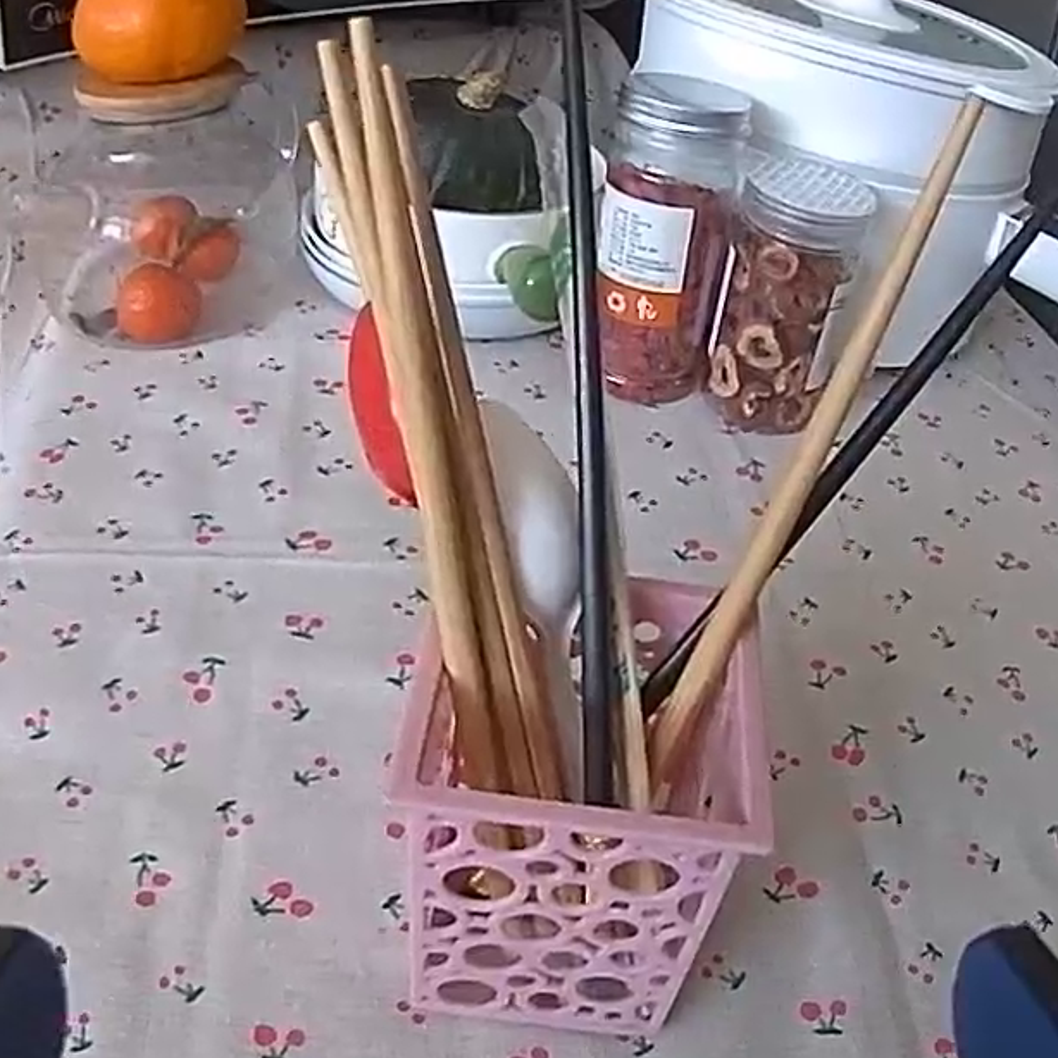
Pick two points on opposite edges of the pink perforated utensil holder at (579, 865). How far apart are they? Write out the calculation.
Real size: about 7.7 cm
Edges: (395, 840), (774, 836)
Size in the image = sqrt((774 - 395)^2 + (840 - 836)^2) = 379 px
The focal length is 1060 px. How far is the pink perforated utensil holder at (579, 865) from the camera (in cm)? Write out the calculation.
Depth = focal length * real size / size in the image = 1060 * 7.7 / 379 = 21.5 cm
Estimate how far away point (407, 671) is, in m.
0.36
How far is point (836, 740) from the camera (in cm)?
35.3
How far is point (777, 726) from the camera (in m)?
0.36
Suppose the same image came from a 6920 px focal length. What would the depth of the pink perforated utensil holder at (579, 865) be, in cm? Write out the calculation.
Depth = focal length * real size / size in the image = 6920 * 7.7 / 379 = 140.6 cm
